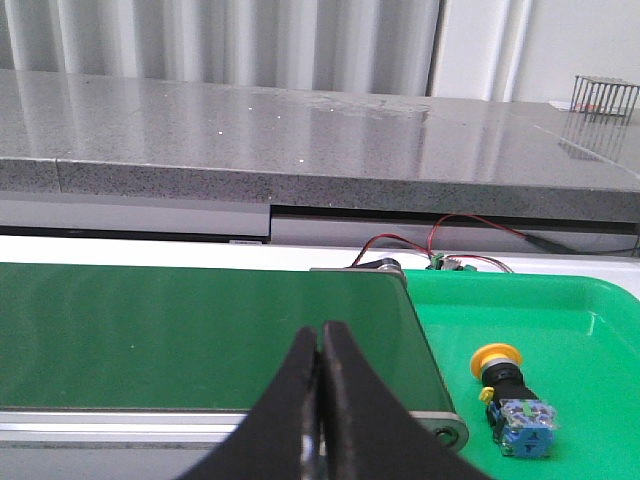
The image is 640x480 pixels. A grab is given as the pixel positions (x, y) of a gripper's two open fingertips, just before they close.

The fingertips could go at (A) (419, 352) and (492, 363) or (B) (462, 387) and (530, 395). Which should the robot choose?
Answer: B

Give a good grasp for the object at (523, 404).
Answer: [[436, 362], [563, 417]]

